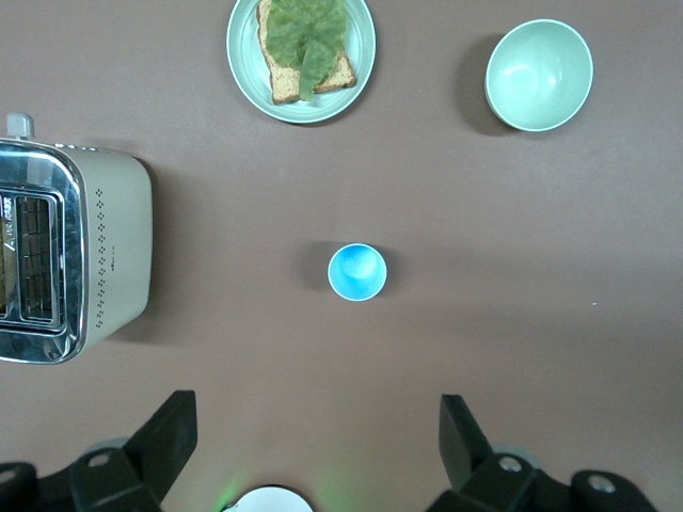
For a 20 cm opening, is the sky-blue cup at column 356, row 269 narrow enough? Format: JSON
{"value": true}
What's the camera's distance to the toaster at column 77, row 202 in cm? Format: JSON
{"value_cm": 44.1}
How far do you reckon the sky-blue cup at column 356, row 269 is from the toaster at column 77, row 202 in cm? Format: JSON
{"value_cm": 36.3}
